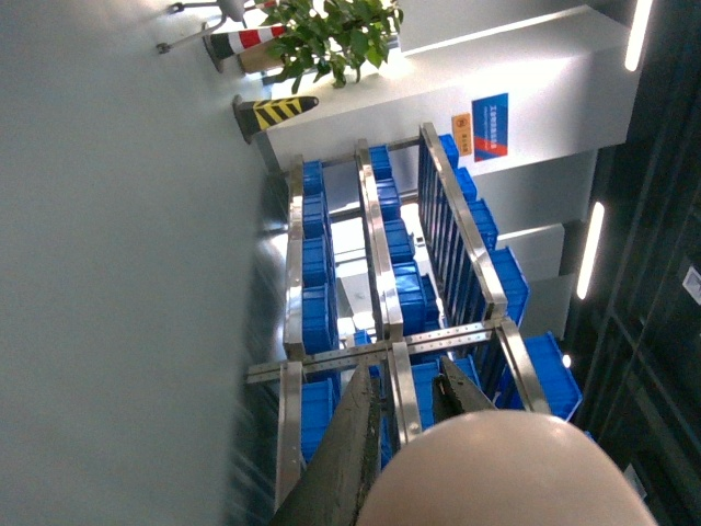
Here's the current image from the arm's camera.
distance from the rounded beige handle at x=515, y=477 to the spot at x=362, y=401?
=> Approx. 3 centimeters
quick check: the spot at x=461, y=387 or the spot at x=535, y=510 closer to cam?
=> The spot at x=535, y=510
Estimate the camera's range to the rounded beige handle at x=515, y=477.
=> Approx. 7 centimeters
the depth at the spot at x=480, y=494?
=> Approx. 7 centimeters
